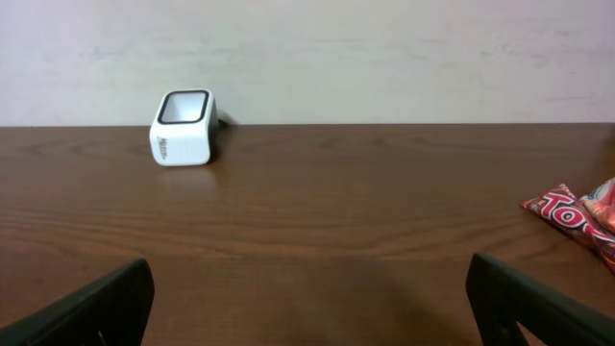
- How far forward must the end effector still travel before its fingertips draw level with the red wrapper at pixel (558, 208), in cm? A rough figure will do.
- 23 centimeters
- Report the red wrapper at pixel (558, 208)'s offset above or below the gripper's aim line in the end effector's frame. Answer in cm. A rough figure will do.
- 11 centimeters down
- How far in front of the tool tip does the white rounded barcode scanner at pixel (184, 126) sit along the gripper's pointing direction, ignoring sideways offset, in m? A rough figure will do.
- 0.36 meters
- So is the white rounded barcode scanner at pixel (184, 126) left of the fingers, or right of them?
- left
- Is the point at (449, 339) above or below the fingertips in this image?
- below
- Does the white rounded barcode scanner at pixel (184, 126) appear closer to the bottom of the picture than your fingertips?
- no
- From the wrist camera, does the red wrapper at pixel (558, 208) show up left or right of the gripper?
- right
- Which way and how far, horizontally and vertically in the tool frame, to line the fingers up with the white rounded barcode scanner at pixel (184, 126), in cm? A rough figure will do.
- 17 centimeters left, 6 centimeters down
